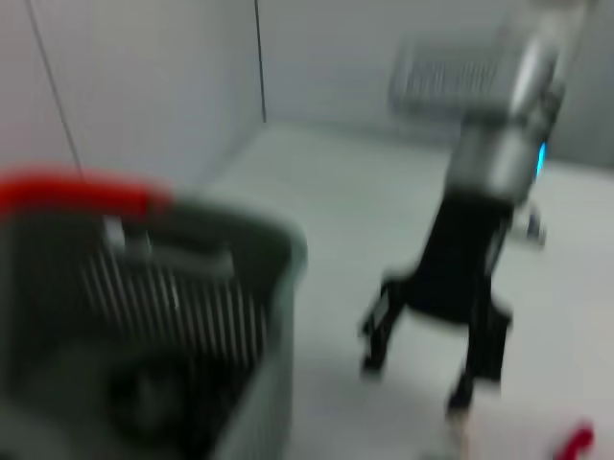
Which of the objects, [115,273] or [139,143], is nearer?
[115,273]

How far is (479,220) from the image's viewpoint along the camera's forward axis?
1.204 feet

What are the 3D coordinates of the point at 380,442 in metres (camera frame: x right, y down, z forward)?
(0.065, 0.172, 0.483)

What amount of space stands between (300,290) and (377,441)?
194 mm

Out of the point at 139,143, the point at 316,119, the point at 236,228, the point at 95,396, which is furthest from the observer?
the point at 316,119

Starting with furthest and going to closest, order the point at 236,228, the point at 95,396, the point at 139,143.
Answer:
the point at 139,143
the point at 95,396
the point at 236,228

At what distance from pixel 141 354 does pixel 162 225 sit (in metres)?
0.152

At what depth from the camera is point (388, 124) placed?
2.841 ft

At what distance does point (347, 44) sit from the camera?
806mm

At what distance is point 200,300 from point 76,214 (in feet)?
0.388

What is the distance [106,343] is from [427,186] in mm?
465

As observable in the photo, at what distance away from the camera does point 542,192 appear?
77.6 cm

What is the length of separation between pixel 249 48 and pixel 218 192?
0.682 feet

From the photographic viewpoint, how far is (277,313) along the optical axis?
0.341 meters

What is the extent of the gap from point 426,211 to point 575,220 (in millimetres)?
178

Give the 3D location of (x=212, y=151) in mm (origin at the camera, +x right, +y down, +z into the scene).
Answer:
(-117, -108, 774)

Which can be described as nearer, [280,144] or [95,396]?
[95,396]

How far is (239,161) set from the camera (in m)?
0.857

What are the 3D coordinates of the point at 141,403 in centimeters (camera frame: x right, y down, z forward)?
(-13.3, 14.3, 49.2)

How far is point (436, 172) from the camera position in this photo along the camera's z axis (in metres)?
0.824

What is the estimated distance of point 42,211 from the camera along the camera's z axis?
18.04 inches

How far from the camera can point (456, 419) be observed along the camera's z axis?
1.636 feet

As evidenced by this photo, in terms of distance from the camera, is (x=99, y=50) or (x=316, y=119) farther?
(x=316, y=119)
